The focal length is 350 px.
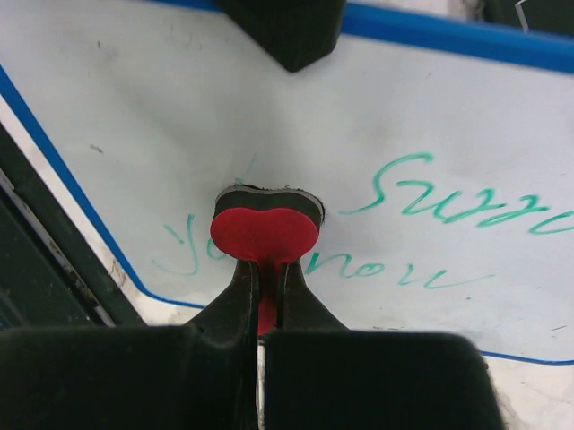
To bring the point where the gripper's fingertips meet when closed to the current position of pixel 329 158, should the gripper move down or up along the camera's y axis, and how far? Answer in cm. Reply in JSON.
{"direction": "up", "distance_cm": 3.8}

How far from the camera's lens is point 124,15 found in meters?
0.074

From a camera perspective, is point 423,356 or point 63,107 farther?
point 63,107

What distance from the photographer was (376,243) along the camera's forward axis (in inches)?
5.84

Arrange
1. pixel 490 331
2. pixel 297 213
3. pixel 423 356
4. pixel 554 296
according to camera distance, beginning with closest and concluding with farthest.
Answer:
pixel 423 356, pixel 297 213, pixel 554 296, pixel 490 331

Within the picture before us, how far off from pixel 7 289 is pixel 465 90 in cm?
32.7

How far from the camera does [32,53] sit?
0.271ft

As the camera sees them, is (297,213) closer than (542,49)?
No

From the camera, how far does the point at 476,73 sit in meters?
0.077

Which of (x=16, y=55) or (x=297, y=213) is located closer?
(x=16, y=55)

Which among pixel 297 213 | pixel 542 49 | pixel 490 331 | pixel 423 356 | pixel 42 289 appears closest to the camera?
pixel 423 356

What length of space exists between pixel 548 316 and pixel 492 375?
13.3 cm

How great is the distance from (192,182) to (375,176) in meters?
0.064

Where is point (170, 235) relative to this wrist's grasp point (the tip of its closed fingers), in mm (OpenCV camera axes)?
(-48, -11, 12)

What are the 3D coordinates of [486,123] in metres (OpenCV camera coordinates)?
(0.049, -0.024, 0.087)

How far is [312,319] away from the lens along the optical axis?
0.082m

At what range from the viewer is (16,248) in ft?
0.847

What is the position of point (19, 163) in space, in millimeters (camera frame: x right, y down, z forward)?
(-190, -38, 245)

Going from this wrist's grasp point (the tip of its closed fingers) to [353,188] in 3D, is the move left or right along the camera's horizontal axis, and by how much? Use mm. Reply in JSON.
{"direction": "right", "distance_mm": 28}

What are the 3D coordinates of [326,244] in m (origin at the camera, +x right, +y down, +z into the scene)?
(0.016, 0.012, 0.153)

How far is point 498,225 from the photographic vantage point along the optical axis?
12.1 centimetres

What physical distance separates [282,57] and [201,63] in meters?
0.022

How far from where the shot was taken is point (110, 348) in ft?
0.110

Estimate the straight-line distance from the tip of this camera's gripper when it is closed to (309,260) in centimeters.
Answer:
2.2

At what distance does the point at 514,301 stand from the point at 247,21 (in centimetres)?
17.2

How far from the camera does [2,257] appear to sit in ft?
0.851

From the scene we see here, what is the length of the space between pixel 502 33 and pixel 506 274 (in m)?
0.110
